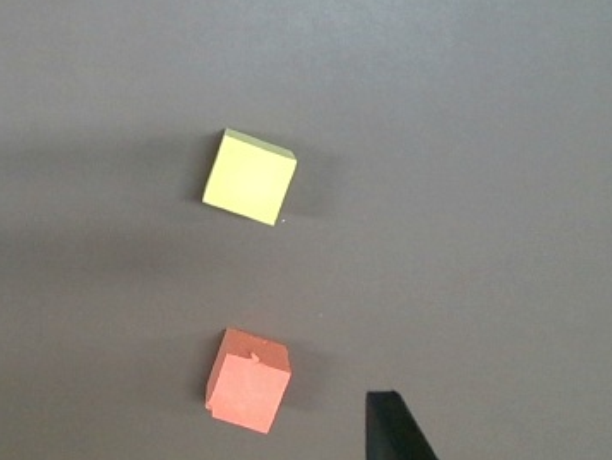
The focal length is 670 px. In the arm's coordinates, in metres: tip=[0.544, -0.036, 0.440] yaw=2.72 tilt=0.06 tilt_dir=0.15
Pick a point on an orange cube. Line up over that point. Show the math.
Orange cube: pixel (252, 371)
Where the gripper would land: (222, 164)
Gap right in the picture ≈ 0.025 m
Gap up in the picture ≈ -0.181 m
Picture right, in the arm's axes = (cos(yaw), sin(yaw)) = (cos(2.72), sin(2.72)) = (-0.912, 0.409)
Picture up, in the arm's axes = (-sin(yaw), cos(yaw)) = (-0.409, -0.912)
Move = gap right · picture right + gap up · picture up = 0.025 · (-0.912, 0.409) + (-0.181) · (-0.409, -0.912) = (0.051, 0.175) m
New position = tip + move = (0.544, -0.036) + (0.051, 0.175) = (0.595, 0.139) m
Length of the move = √(0.051² + 0.175²) = 0.182 m
Lined up before moving (within 0.02 m)? 0.182 ≥ 0.02, so no
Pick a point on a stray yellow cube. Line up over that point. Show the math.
Stray yellow cube: pixel (252, 170)
Where the gripper would land: (222, 164)
Gap right in the picture ≈ 0.025 m
Gap up in the picture ≈ -0.005 m
Picture right, in the arm's axes = (cos(yaw), sin(yaw)) = (cos(2.72), sin(2.72)) = (-0.912, 0.409)
Picture up, in the arm's axes = (-sin(yaw), cos(yaw)) = (-0.409, -0.912)
Move = gap right · picture right + gap up · picture up = 0.025 · (-0.912, 0.409) + (-0.005) · (-0.409, -0.912) = (-0.021, 0.015) m
New position = tip + move = (0.544, -0.036) + (-0.021, 0.015) = (0.523, -0.021) m
Length of the move = √((-0.021)² + 0.015²) = 0.026 m
Lined up before moving (within 0.02 m)? 0.026 ≥ 0.02, so no
